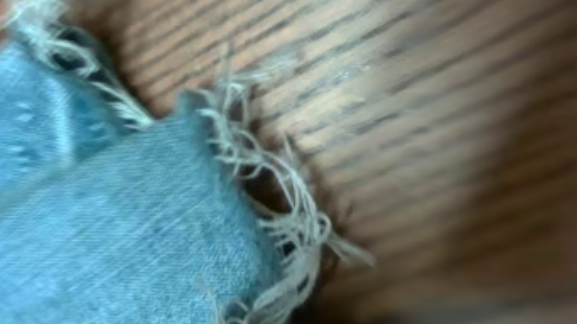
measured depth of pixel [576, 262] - 3.7 inches.
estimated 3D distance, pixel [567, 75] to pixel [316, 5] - 1.6 inches.
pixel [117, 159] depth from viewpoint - 4.1 inches.
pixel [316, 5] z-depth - 3.8 inches.
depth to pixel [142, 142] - 4.1 inches.
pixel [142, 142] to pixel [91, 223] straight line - 0.8 inches.
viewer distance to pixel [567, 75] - 3.5 inches.
